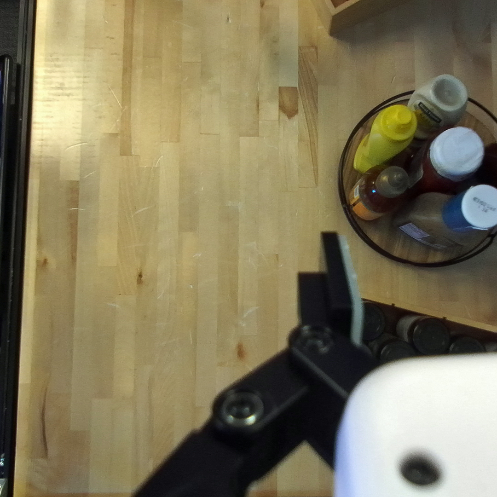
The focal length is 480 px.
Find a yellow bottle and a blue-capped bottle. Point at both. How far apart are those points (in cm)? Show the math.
Yellow bottle: pixel (393, 126), depth ≈ 52.2 cm
Blue-capped bottle: pixel (446, 221), depth ≈ 51.0 cm
Difference in the image plane ≈ 11.6 cm
Depth difference = 52.2 - 51.0 = 1.2 cm
Distance = sqrt(difference in the image plane^2 + depth difference^2) = sqrt(11.6^2 + 1.2^2) = 11.7 cm
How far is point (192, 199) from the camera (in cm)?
68.5
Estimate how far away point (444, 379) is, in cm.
8.8
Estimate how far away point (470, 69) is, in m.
0.70
